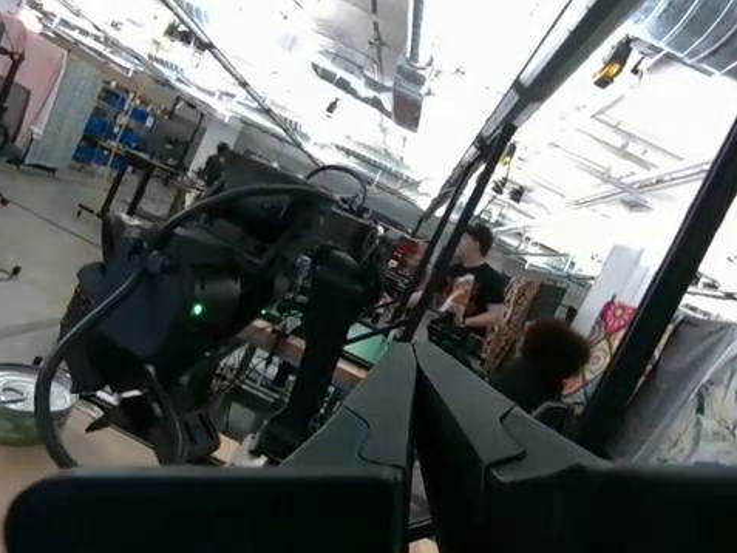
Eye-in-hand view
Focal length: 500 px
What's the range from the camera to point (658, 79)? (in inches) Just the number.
129.6

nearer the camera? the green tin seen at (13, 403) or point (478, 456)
point (478, 456)

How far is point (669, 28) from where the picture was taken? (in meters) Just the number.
2.234

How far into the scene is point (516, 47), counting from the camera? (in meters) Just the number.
3.591

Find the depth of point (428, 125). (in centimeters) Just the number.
520.2

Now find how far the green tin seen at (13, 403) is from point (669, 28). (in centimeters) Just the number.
274.8

